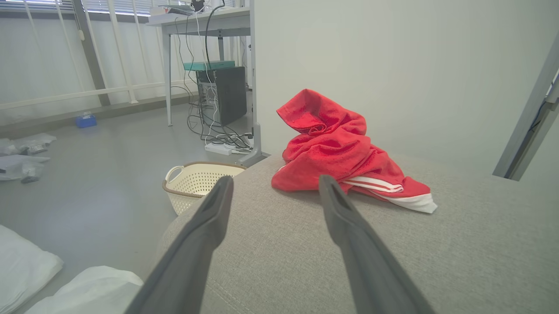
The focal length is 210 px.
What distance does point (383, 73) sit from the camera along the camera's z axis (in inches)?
27.58

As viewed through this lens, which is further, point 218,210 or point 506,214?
point 506,214

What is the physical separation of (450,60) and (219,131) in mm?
1352

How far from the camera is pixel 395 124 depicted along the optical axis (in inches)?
29.23

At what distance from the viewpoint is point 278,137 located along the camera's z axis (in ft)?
3.446

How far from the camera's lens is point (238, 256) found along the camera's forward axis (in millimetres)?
252

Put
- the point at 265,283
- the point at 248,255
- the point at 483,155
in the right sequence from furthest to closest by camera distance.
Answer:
the point at 483,155 > the point at 248,255 > the point at 265,283

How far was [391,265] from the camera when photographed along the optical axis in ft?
0.200

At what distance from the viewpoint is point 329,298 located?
202 millimetres

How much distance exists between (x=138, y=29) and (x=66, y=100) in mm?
780

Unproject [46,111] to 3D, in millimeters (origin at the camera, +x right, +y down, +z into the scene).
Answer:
(-1711, -400, 1491)

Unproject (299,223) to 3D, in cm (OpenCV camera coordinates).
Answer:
(2.7, 7.7, 28.7)

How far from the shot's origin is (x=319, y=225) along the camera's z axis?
0.279 metres

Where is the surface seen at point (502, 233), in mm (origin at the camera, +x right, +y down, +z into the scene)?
(267, 80, 244)

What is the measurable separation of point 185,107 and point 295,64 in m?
1.476

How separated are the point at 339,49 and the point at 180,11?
2.859 feet

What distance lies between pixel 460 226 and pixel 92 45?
232.0 cm

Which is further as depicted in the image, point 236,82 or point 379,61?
point 236,82

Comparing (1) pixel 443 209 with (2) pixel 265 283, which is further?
(1) pixel 443 209

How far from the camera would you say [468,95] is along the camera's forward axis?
1.977ft

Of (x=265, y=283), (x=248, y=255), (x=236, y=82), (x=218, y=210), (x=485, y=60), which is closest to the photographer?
(x=218, y=210)

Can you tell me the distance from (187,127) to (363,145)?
1.616m

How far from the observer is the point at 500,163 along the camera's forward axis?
611 millimetres
